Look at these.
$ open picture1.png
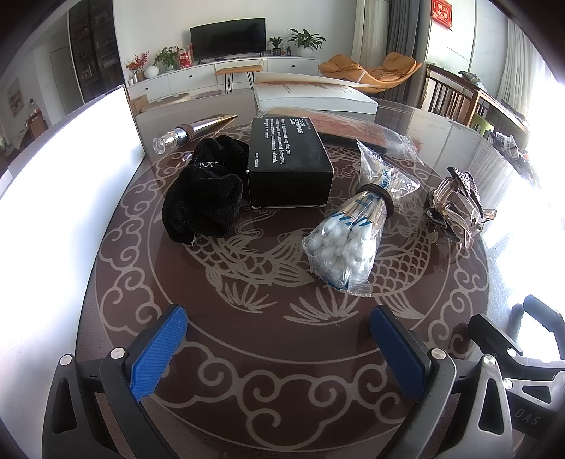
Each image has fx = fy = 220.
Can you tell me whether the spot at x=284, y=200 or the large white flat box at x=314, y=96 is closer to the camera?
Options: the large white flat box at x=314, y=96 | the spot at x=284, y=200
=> the spot at x=284, y=200
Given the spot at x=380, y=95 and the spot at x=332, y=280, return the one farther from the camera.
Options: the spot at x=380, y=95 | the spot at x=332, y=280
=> the spot at x=380, y=95
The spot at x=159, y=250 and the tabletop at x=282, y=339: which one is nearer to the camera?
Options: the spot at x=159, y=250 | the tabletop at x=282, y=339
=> the tabletop at x=282, y=339
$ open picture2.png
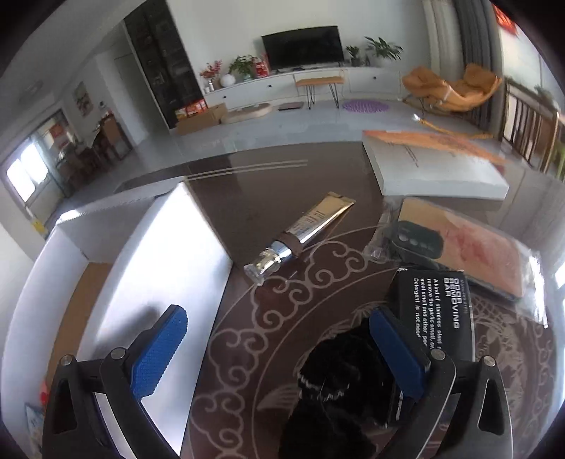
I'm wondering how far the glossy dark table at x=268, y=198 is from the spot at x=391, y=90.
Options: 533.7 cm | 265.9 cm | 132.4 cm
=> 265.9 cm
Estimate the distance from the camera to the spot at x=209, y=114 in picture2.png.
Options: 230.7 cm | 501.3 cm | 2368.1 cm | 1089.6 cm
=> 230.7 cm
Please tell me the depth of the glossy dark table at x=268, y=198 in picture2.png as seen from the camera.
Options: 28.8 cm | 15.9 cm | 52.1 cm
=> 28.8 cm
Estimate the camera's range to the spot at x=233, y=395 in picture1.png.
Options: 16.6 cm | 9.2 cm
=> 9.2 cm
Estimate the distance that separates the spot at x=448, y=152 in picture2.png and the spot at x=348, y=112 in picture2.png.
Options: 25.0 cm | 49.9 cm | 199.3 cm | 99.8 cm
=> 199.3 cm
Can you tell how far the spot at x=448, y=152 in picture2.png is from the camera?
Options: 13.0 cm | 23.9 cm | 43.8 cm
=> 23.9 cm
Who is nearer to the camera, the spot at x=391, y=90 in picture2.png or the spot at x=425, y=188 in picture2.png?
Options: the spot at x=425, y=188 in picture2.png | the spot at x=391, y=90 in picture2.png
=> the spot at x=425, y=188 in picture2.png
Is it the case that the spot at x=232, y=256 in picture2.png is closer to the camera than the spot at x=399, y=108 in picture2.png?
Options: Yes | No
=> Yes
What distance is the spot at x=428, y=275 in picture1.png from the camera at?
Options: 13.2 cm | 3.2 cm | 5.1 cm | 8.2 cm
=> 13.2 cm
